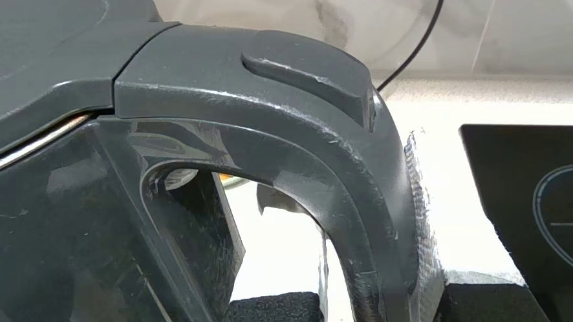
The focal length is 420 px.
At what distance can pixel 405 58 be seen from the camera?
1.990 ft

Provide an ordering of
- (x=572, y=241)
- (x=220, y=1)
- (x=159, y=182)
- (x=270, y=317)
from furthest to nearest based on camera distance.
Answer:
(x=220, y=1)
(x=572, y=241)
(x=159, y=182)
(x=270, y=317)

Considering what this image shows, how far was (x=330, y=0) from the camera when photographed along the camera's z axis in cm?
55.4

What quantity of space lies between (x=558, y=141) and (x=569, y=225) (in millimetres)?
151

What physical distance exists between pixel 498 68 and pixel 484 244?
62.0 cm

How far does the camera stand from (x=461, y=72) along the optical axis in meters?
0.618

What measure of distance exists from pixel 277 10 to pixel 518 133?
0.388 meters

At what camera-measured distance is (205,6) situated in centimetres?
57.4

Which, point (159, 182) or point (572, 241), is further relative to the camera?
point (572, 241)

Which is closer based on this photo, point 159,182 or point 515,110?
point 159,182

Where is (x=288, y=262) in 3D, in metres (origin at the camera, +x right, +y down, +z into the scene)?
(0.001, 0.019, 0.080)

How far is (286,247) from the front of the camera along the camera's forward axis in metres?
0.082

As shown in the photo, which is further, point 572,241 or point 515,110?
point 515,110

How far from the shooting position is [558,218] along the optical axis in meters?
0.487

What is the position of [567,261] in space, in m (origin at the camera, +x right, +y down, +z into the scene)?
(0.321, 0.115, 0.447)

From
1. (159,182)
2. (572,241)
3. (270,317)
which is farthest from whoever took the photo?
(572,241)

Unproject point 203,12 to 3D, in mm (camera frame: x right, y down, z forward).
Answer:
(-109, -198, 580)

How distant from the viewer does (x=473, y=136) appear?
59.1cm

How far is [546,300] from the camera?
0.417 meters

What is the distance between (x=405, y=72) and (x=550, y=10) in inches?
8.19

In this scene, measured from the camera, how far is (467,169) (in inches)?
21.66

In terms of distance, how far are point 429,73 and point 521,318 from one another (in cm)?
60.6

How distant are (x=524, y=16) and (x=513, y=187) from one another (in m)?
0.235
